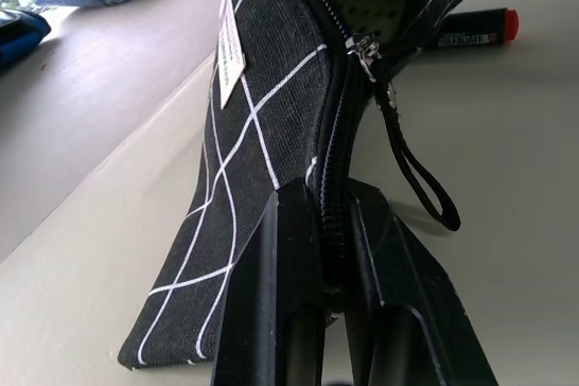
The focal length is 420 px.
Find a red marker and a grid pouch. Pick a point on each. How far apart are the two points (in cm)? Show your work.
Red marker: at (486, 27), depth ~ 20.1 cm
Grid pouch: at (310, 62), depth ~ 10.2 cm
Difference in the image plane ~ 10.1 cm
Depth difference = 20.1 - 10.2 = 9.9 cm
Straight-line distance = sqrt(difference in the image plane**2 + depth difference**2) = sqrt(10.1**2 + 9.9**2) = 14.1 cm
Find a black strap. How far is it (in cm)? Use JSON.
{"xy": [404, 156], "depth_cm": 17.5}
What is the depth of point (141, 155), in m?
0.23
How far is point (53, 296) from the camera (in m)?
0.18
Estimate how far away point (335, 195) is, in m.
0.08
